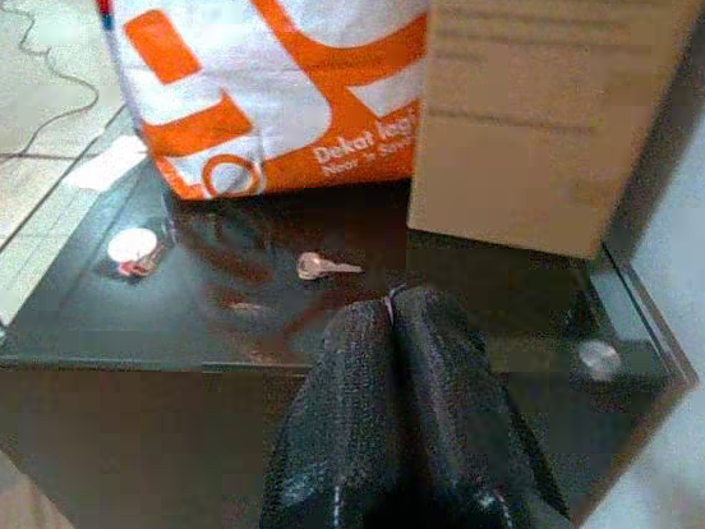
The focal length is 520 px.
Please determine whether the single silver key seen at [327, 266] is closer to the camera than pixel [637, 32]. Answer yes or no.

no

how far away is the single silver key seen at [327, 266] from pixel [443, 68]
(Unit: mm) Tell me briefly.

Approximately 181 mm.

Which is farther from the spot the photo was taken from, pixel [443, 68] or pixel [288, 239]? Tell me briefly.

Pixel [288, 239], by depth.

Could you estimate how far pixel [100, 360] is from the camera (mm)? Tell me briefly.

Roughly 385 mm from the viewpoint.

